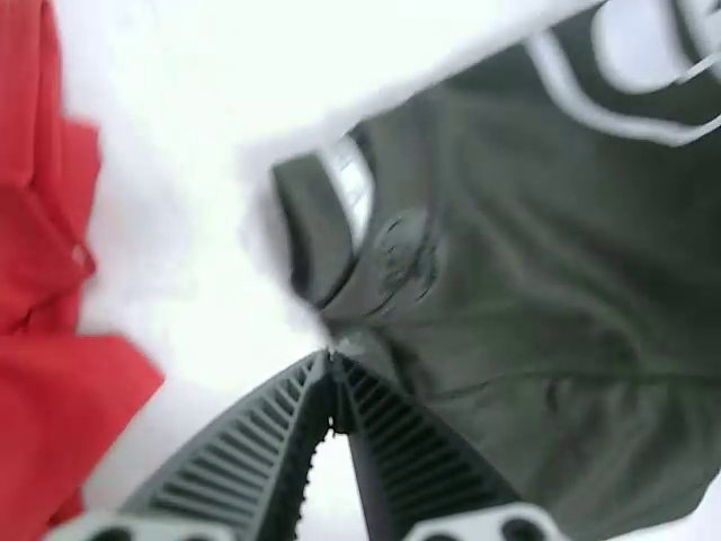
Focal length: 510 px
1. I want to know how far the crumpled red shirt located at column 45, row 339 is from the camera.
19.5 centimetres
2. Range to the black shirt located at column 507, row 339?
21.1 centimetres
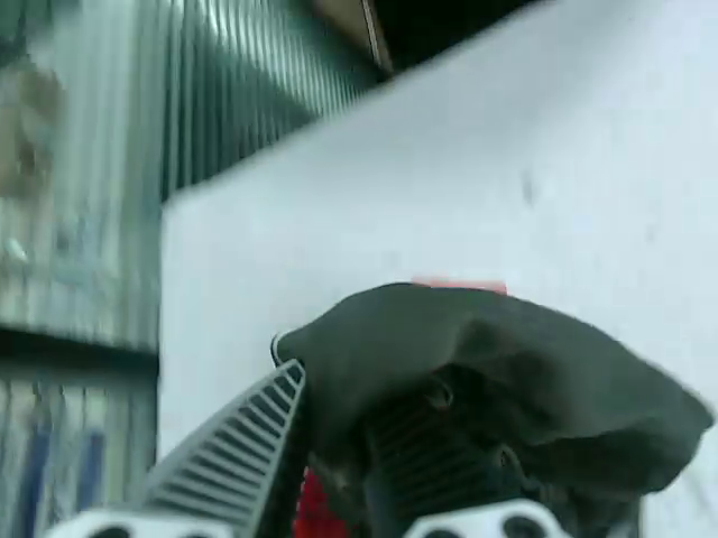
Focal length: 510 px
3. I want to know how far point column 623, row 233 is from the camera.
32.6 centimetres
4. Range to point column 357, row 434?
11.0 centimetres
